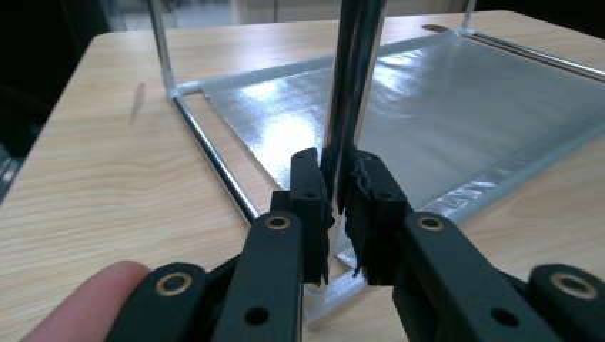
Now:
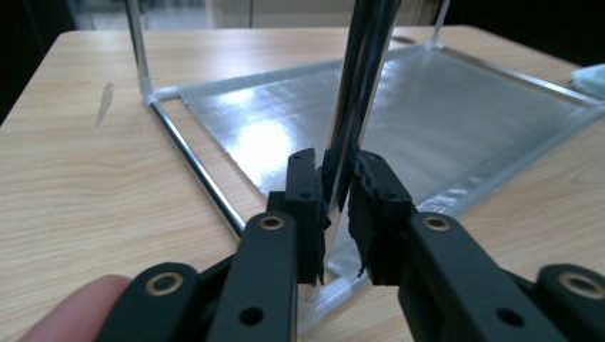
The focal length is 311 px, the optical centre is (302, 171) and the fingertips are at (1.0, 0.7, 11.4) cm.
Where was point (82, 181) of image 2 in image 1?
[117, 181]
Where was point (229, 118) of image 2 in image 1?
[248, 111]
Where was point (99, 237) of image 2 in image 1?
[135, 237]
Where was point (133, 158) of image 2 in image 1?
[165, 158]
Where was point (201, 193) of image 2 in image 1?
[226, 194]
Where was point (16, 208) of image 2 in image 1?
[58, 208]
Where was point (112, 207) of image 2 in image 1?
[146, 207]
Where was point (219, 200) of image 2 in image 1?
[241, 201]
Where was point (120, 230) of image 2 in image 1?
[155, 230]
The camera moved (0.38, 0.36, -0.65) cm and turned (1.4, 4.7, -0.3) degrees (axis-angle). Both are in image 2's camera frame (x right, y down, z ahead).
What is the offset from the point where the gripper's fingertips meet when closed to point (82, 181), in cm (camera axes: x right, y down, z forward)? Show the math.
Match in image 1: (117, 181)
Lens distortion: small
Without the rotation = (117, 181) rotated by (-1.4, -4.7, 0.3) degrees = (80, 188)
Parallax in y = 188 - 181 = 7 px, too small to triangulate
Depth ≈ 21.4 cm
Right of the camera ≈ -15.3 cm
Down from the camera ≈ 0.7 cm
Offset = (right, down, depth) - fingertips = (-15.3, 0.7, 21.4) - (1.0, 0.7, 11.4) = (-16.3, 0.0, 10.0) cm
Between the fingers? no
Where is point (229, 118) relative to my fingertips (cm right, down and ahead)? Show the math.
Match in image 1: (248, 111)
Lens distortion: small
Without the rotation = (248, 111) rotated by (-1.4, -4.7, 0.3) degrees = (222, 118)
Parallax in x = 222 - 229 = -7 px, too small to triangulate
Depth ≈ 29.7 cm
Right of the camera = (x - centre x) · depth / focal length = (229 - 302) · 29.7 / 311 = -7.0 cm
Down from the camera = (y - centre y) · depth / focal length = (118 - 171) · 29.7 / 311 = -5.1 cm
Offset = (right, down, depth) - fingertips = (-7.0, -5.1, 29.7) - (1.0, 0.7, 11.4) = (-8.0, -5.8, 18.3) cm
Between the fingers? no
